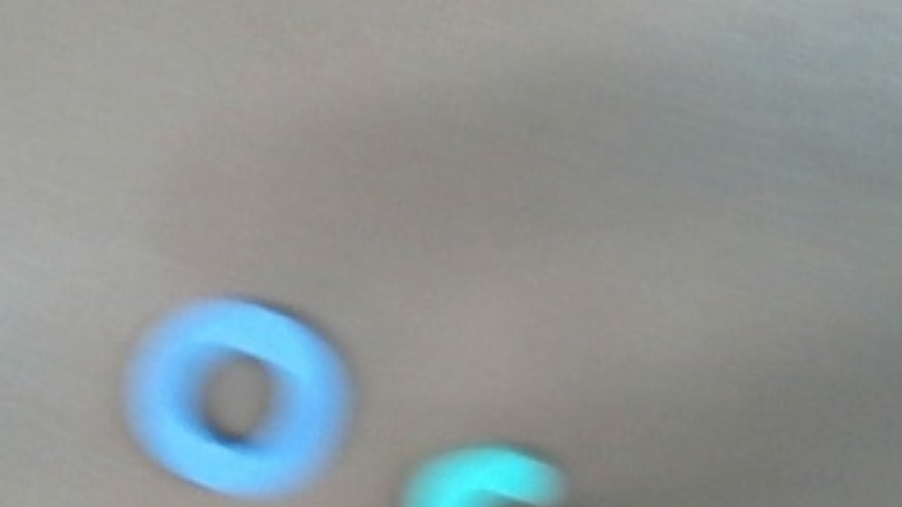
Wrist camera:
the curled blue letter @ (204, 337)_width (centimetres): 3.9
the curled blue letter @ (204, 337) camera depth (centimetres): 19.3
